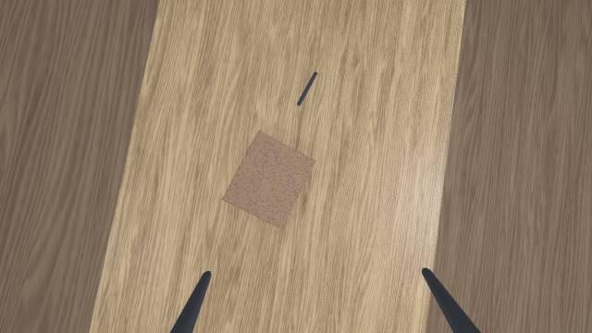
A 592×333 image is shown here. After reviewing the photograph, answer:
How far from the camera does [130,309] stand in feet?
1.409

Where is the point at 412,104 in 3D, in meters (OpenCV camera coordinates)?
(0.200, -0.108, 0.519)

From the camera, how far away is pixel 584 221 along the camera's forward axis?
1.667 meters

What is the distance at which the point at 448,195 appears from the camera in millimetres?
1542

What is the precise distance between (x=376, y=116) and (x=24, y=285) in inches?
60.19

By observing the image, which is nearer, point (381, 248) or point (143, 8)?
point (381, 248)

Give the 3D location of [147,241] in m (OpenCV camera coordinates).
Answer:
(-0.216, 0.110, 0.438)

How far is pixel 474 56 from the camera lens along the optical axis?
1615 mm

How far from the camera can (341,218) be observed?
0.487 metres

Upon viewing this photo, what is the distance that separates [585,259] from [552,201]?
0.376m

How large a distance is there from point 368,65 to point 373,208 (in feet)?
0.793

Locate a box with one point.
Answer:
(269, 179)

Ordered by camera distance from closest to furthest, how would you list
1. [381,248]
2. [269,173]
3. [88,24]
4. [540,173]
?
[269,173]
[381,248]
[88,24]
[540,173]

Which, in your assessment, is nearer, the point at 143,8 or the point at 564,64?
the point at 143,8

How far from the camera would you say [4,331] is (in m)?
1.194

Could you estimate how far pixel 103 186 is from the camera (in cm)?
128.3

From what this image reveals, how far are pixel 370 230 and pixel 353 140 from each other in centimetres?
15.2

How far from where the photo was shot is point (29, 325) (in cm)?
120.9
